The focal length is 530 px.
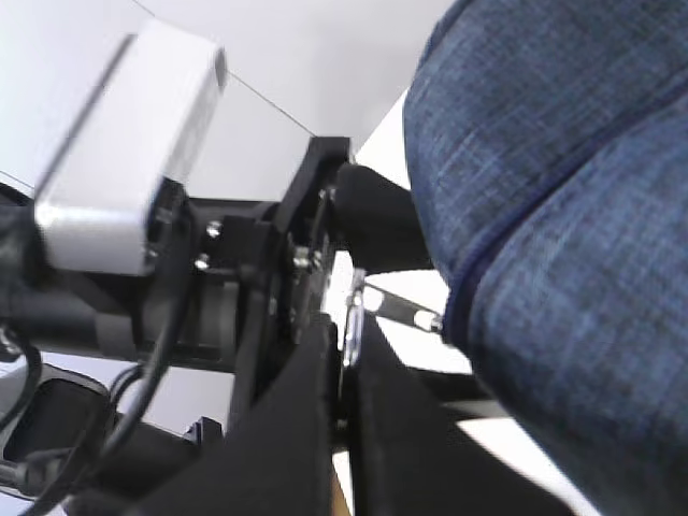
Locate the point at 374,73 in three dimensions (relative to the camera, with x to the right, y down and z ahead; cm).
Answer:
(6.1, -35.5, 113.5)

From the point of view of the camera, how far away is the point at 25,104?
3.316ft

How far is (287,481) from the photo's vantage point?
0.06 m

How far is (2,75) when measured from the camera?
98.2cm

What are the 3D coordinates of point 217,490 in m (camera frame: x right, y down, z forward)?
(-0.014, 0.028, 0.060)

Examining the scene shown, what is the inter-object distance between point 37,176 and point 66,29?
0.975 feet

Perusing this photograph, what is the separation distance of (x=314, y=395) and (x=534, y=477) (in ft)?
0.84

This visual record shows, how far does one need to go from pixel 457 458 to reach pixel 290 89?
3.661 ft

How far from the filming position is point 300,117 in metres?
1.16

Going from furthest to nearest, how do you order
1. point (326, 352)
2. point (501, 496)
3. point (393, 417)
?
point (326, 352)
point (393, 417)
point (501, 496)

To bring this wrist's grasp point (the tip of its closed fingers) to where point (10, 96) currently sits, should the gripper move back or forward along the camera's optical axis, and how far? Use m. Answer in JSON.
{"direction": "forward", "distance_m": 0.878}

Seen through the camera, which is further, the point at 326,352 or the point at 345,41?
the point at 345,41

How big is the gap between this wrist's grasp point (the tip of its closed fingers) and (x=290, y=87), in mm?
1061

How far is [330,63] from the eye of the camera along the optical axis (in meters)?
1.11

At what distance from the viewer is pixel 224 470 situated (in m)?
0.07

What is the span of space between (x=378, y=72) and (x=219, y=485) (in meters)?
1.14

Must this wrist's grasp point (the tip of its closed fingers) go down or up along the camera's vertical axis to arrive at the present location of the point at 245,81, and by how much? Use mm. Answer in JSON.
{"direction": "up", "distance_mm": 351}

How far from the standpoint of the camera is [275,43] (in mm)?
1065

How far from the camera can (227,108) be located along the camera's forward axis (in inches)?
43.81

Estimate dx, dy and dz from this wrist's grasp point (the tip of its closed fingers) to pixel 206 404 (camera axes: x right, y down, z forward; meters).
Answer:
(-0.369, 0.416, 1.288)

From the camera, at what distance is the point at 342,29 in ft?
3.52

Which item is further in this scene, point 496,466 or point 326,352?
point 326,352

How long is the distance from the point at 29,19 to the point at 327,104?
573mm

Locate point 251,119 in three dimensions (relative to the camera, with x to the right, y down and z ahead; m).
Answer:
(-0.205, -0.256, 1.135)

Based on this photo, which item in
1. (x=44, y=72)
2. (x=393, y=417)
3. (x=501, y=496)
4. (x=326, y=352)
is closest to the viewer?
(x=501, y=496)

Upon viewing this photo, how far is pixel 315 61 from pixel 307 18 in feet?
0.28

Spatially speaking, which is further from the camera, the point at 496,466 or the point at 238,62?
the point at 238,62
